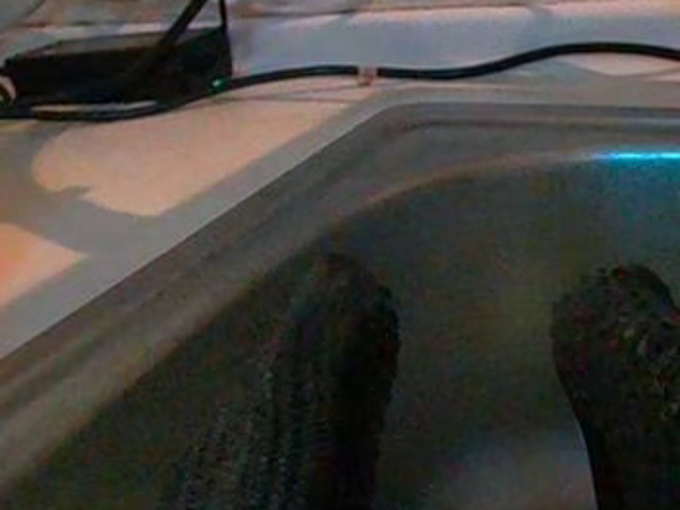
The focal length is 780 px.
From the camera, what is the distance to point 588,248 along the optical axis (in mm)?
316

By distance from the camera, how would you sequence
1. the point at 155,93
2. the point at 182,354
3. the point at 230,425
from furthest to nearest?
the point at 155,93, the point at 182,354, the point at 230,425

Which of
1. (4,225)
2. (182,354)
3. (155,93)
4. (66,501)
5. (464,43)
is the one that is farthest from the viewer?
(155,93)

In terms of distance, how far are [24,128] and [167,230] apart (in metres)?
0.212

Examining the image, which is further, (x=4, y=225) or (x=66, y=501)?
(x=4, y=225)

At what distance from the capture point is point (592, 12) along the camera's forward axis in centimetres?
37.2

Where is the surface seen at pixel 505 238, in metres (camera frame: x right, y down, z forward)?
(0.069, -0.007, 0.318)

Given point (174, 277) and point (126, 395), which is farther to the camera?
point (174, 277)

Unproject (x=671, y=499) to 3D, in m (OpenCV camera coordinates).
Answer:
(0.028, 0.021, 0.064)

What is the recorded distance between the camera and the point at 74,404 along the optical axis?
21.0cm

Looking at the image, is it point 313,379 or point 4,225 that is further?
point 4,225

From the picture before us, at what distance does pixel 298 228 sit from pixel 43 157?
187 millimetres

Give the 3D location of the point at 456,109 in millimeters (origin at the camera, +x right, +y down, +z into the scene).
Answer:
(56, -69, 364)

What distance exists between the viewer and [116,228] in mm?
309

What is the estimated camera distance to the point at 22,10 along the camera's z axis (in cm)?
56.8

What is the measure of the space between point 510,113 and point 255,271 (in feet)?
0.502

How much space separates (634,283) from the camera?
89mm

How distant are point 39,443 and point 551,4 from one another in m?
0.310

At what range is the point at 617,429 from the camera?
7.5 centimetres

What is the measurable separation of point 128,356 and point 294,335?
15.7 centimetres

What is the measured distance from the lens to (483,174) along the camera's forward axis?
317 millimetres

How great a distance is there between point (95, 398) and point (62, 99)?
0.324 meters

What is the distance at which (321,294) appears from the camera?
0.091 metres
